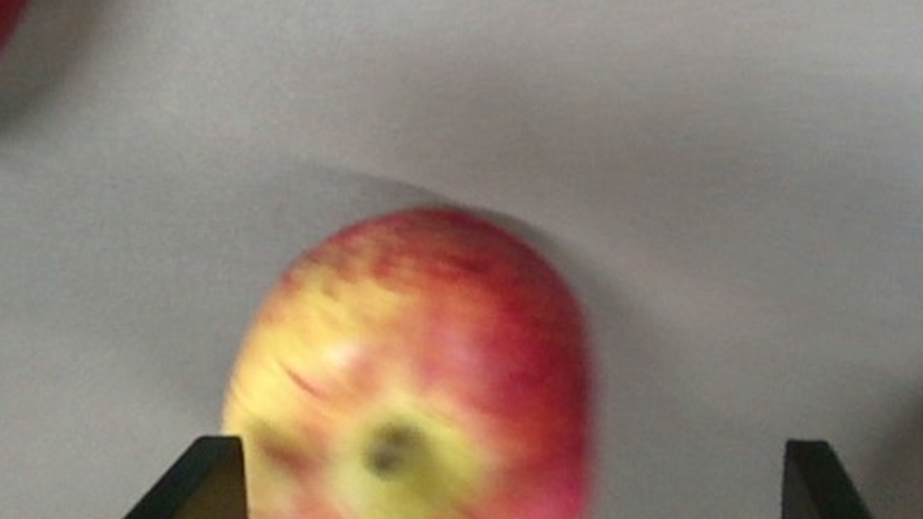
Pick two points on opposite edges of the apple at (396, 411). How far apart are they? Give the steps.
Real span ~ 6.4 cm
Edge pixels: (223, 419), (589, 403)
Span in the image = sqrt((589 - 223)**2 + (419 - 403)**2) = 366 px
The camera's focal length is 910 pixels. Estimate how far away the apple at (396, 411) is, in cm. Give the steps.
Depth = focal length * real span / span in the image = 910 * 6.4 / 366 = 15.9 cm
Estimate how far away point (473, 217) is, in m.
0.215
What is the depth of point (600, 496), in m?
0.227
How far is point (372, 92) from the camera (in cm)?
20.9
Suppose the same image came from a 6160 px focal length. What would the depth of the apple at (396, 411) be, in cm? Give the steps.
Depth = focal length * real span / span in the image = 6160 * 6.4 / 366 = 107.7 cm
